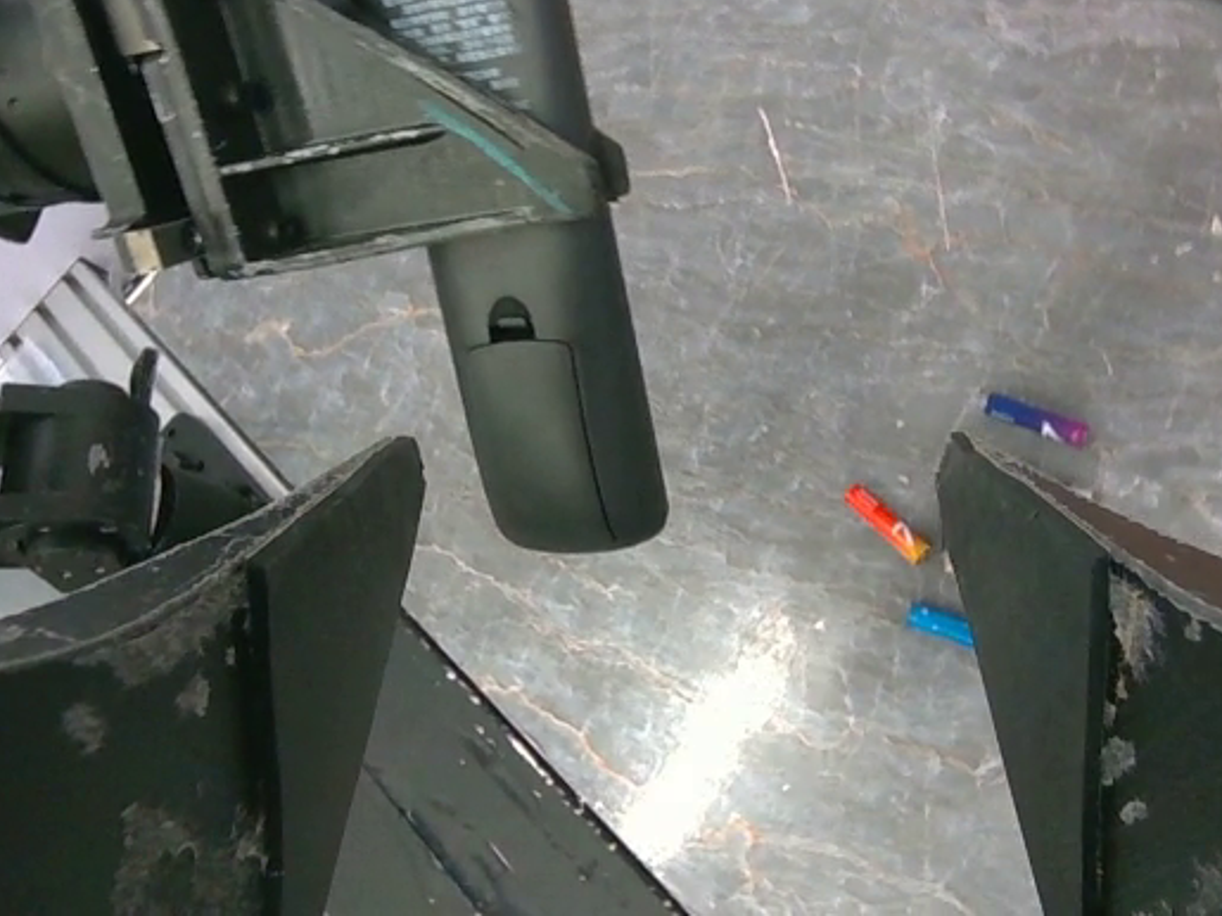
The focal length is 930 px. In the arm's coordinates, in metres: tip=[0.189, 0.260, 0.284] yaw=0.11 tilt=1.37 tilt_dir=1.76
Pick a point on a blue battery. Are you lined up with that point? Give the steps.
Blue battery: pixel (926, 618)
Where the gripper would land if lowered vertically: (919, 676)
Gap right in the picture: about 0.006 m
Gap up in the picture: about 0.021 m
Picture right, in the arm's axes = (cos(yaw), sin(yaw)) = (cos(0.11), sin(0.11)) = (0.994, 0.110)
Picture up, in the arm's axes = (-sin(yaw), cos(yaw)) = (-0.110, 0.994)
Move = gap right * picture right + gap up * picture up = 0.006 * (0.994, 0.110) + 0.021 * (-0.110, 0.994) = (0.004, 0.022) m
Goal = tip + move = (0.189, 0.260) + (0.004, 0.022) = (0.193, 0.282) m
Length of the move = sqrt(0.004^2 + 0.022^2) = 0.022 m
Lined up (within 0.02 m)? 0.022 >= 0.02, so no
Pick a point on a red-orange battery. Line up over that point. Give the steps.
Red-orange battery: pixel (912, 546)
Where the gripper would land if lowered vertically: (919, 676)
Gap right in the picture: about 0.005 m
Gap up in the picture: about 0.051 m
Picture right, in the arm's axes = (cos(yaw), sin(yaw)) = (cos(0.11), sin(0.11)) = (0.994, 0.110)
Picture up, in the arm's axes = (-sin(yaw), cos(yaw)) = (-0.110, 0.994)
Move = gap right * picture right + gap up * picture up = 0.005 * (0.994, 0.110) + 0.051 * (-0.110, 0.994) = (-0.001, 0.051) m
Goal = tip + move = (0.189, 0.260) + (-0.001, 0.051) = (0.188, 0.311) m
Length of the move = sqrt((-0.001)^2 + 0.051^2) = 0.051 m
Lined up to begin with (within 0.02 m)? 0.051 >= 0.02, so no
